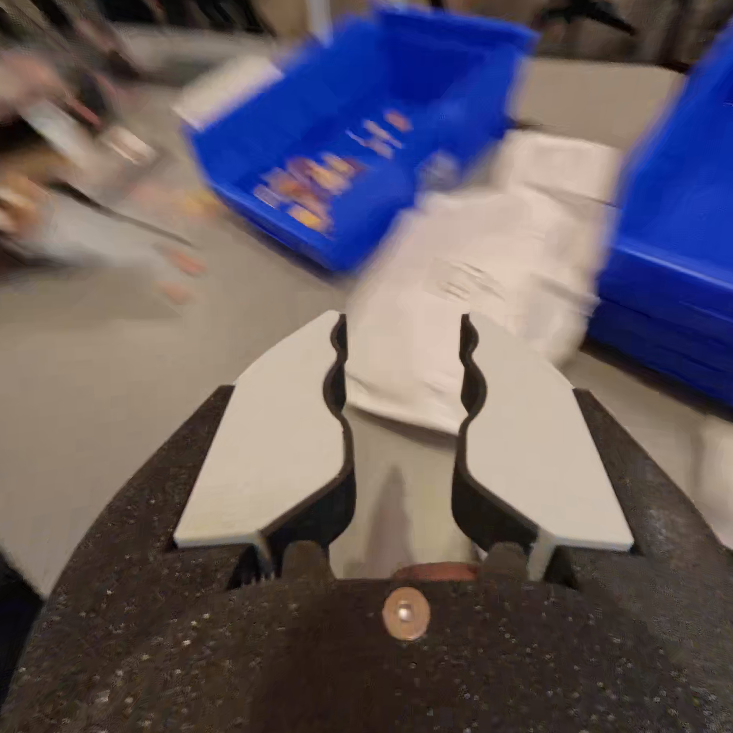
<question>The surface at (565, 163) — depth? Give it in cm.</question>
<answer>32.4cm</answer>
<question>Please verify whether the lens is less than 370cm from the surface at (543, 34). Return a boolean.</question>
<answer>True</answer>
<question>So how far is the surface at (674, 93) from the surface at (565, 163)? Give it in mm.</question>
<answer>224mm</answer>
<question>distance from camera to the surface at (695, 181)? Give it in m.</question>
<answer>0.319m</answer>
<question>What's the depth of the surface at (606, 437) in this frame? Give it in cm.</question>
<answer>7.7cm</answer>
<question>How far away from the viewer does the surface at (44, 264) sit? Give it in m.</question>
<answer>0.519m</answer>
